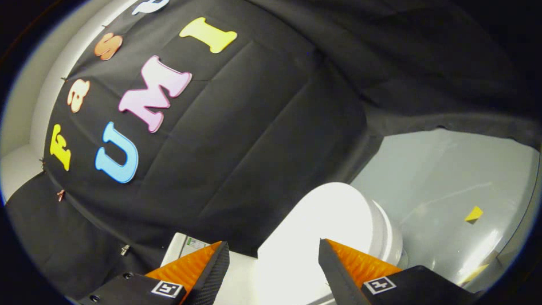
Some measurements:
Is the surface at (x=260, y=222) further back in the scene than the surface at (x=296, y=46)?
Yes.
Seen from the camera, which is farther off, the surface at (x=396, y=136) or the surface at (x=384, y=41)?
The surface at (x=396, y=136).
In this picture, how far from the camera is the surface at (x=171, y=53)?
0.710 meters.
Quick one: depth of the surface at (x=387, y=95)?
0.796 meters.
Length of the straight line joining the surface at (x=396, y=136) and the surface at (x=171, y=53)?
1.234 meters.
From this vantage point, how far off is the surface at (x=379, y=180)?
0.779 meters.
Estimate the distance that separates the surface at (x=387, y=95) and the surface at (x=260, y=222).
1.057 meters.
